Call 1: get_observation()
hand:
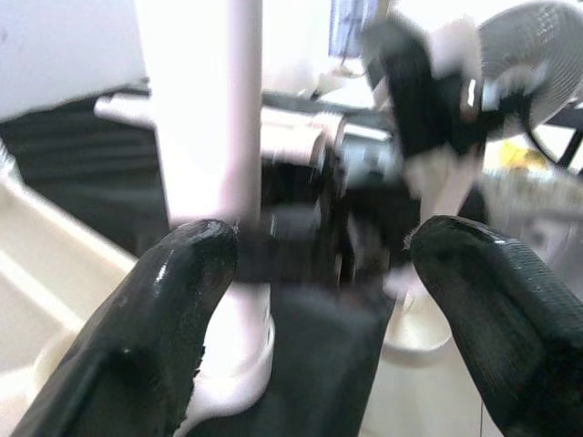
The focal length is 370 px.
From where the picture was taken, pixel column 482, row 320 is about 7.0 centimetres away.
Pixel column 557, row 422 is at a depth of 5.9 centimetres.
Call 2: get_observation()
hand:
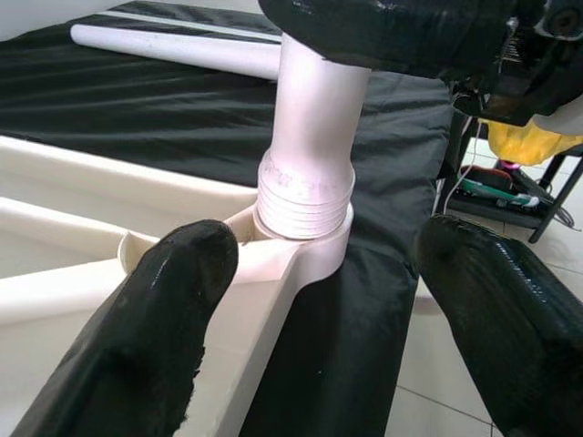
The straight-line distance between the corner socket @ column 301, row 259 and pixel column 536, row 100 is 15.1 centimetres.
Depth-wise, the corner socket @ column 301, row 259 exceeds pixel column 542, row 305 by 16.5 centimetres.
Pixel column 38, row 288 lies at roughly 18.8 centimetres from the camera.
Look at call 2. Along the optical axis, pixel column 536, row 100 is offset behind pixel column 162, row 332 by 4.3 centimetres.
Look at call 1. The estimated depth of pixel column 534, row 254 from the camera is 7.2 centimetres.
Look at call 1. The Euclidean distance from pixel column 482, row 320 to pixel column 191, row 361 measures 5.7 centimetres.
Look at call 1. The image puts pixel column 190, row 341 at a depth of 7.0 centimetres.
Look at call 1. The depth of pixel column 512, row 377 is 6.3 centimetres.
